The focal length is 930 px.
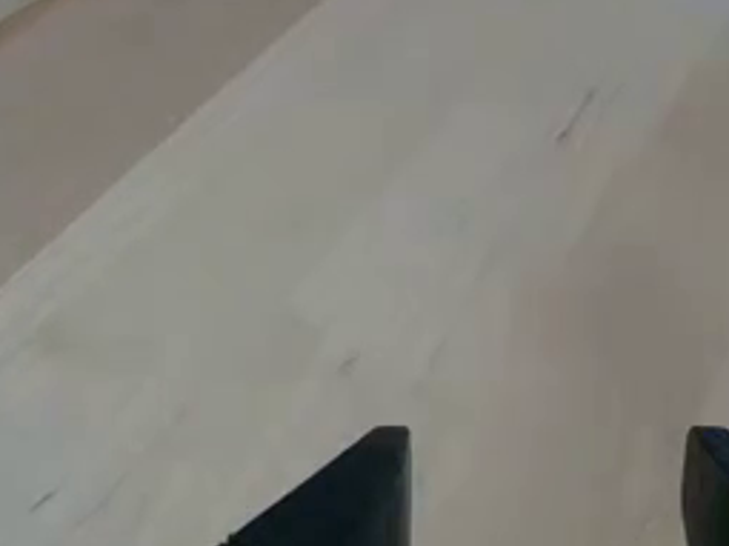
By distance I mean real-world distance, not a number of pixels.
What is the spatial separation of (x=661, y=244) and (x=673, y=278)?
0.010 metres

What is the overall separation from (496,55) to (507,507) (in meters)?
0.126

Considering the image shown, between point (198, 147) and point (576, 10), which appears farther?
point (576, 10)

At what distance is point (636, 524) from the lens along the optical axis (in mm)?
195

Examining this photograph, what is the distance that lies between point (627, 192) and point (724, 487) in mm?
166

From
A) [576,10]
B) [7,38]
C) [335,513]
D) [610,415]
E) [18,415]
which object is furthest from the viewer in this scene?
[576,10]

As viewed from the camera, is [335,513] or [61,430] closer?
[335,513]

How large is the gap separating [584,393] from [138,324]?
10.0cm

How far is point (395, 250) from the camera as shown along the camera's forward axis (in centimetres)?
21.9

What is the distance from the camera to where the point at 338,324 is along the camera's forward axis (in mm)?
207

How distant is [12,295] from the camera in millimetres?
198

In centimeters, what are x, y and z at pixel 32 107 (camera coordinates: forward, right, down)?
(22.1, -7.6, -3.8)

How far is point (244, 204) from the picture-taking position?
0.218 meters

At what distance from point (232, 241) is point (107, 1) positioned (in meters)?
0.076

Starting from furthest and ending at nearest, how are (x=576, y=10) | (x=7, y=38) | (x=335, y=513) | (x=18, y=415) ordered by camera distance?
(x=576, y=10) → (x=7, y=38) → (x=18, y=415) → (x=335, y=513)

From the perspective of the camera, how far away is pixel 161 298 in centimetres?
20.3

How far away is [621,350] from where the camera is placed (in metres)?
0.217

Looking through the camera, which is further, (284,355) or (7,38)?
(7,38)

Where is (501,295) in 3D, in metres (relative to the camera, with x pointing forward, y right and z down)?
(0.218, 0.033, 0.006)

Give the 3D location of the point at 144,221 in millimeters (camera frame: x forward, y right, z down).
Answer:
(212, -49, -11)

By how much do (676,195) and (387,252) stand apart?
8.3 centimetres

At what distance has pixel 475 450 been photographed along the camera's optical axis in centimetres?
19.8

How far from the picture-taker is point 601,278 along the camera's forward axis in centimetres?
22.6
